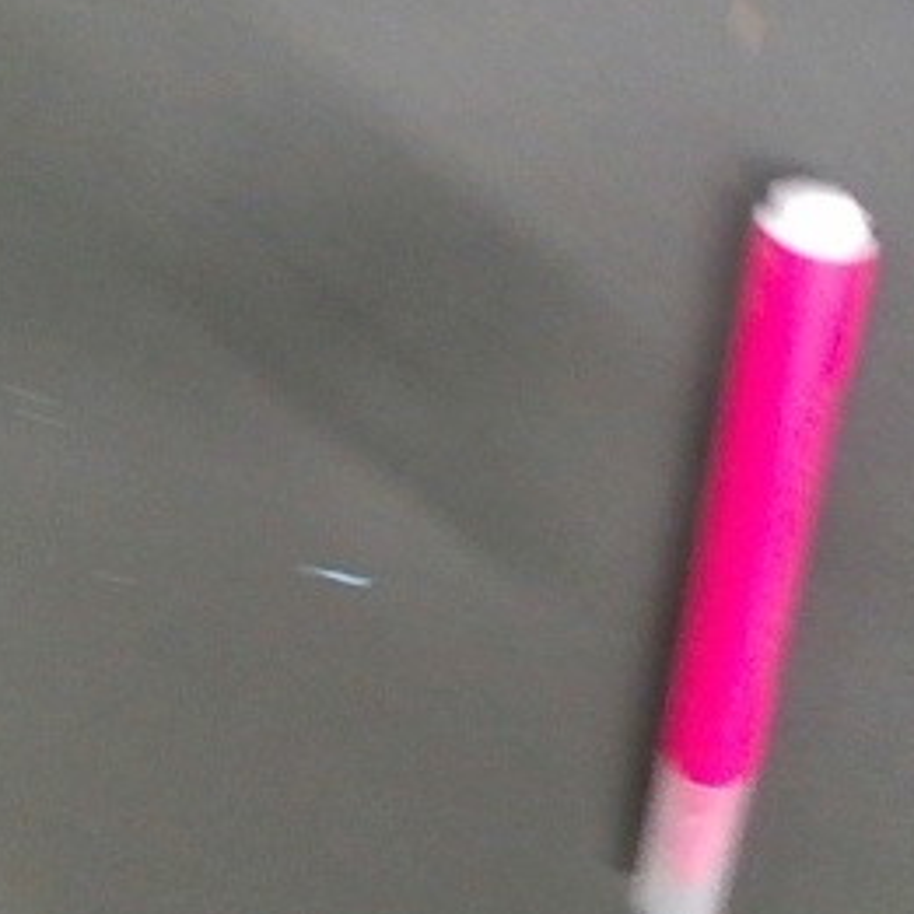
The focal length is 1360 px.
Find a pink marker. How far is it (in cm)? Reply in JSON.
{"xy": [814, 253], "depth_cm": 18.7}
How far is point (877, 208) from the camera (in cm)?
19.3
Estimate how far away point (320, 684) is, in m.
0.24
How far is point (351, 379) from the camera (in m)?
0.21
